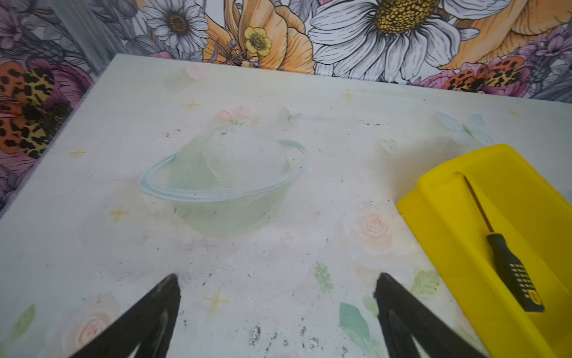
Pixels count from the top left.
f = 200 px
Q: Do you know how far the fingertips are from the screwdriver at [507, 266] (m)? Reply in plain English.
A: 0.364 meters.
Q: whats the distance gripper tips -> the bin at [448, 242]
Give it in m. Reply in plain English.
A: Approximately 0.276 meters.
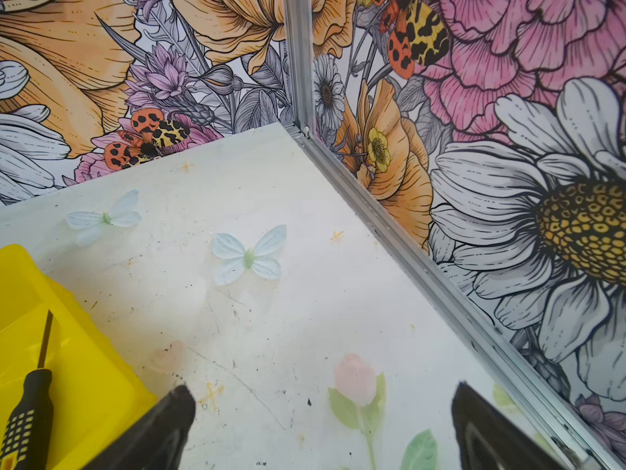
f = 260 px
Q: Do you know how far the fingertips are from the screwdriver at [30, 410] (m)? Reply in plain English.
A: 0.307 meters.
